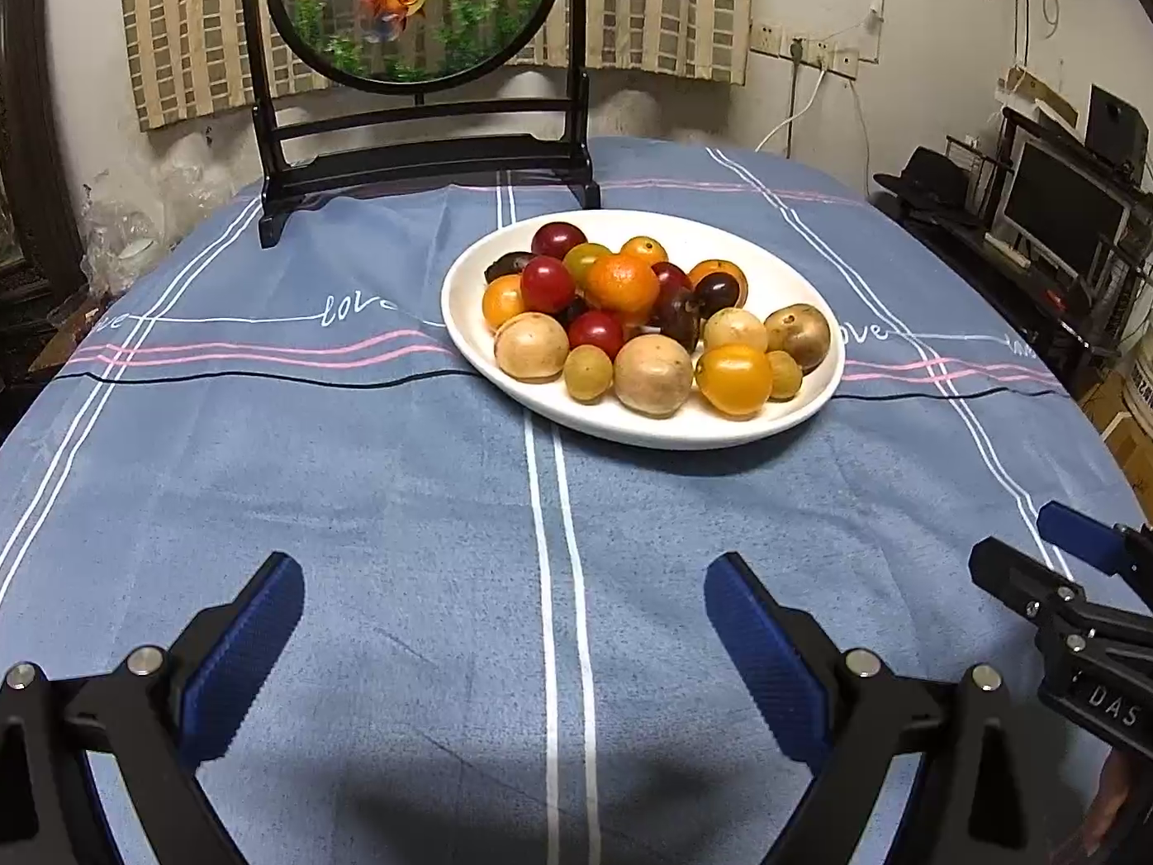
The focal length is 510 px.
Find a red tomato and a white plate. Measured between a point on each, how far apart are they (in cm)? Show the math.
Red tomato: pixel (545, 281), depth: about 27.0 cm
White plate: pixel (775, 284), depth: about 32.7 cm
Offset across the image: about 17.8 cm
Depth offset = 32.7 - 27.0 = 5.7 cm
Distance = sqrt(offset across the image^2 + depth offset^2) = sqrt(17.8^2 + 5.7^2) = 18.7 cm
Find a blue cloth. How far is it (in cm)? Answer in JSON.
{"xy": [495, 564], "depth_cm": 20.3}
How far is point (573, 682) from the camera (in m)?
0.17
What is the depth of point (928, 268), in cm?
39.8
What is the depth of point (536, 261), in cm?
27.3
